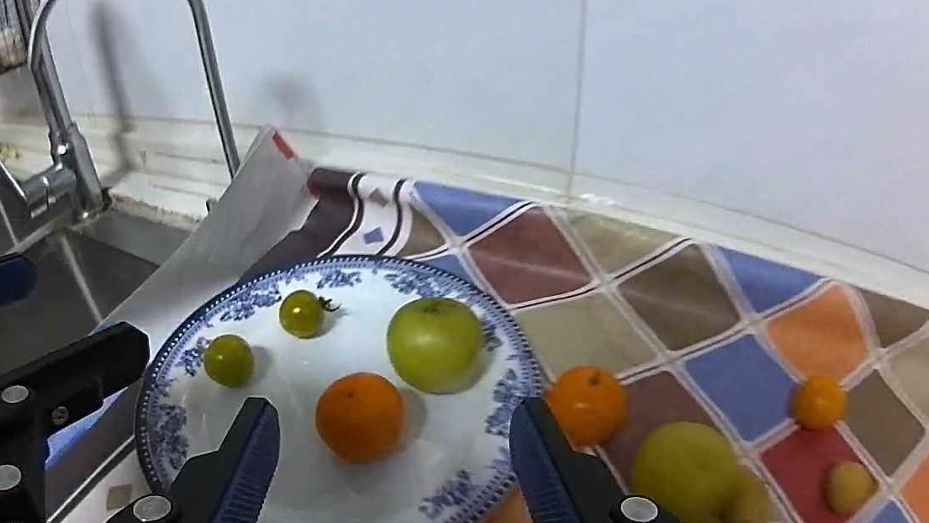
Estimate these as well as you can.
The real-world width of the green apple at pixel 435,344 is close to 5.0 cm.
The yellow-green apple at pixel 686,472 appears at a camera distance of 17.7 cm.
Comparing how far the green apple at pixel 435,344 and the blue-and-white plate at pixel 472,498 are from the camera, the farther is the green apple.
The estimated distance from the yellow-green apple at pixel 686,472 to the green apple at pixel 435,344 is 13.3 cm.
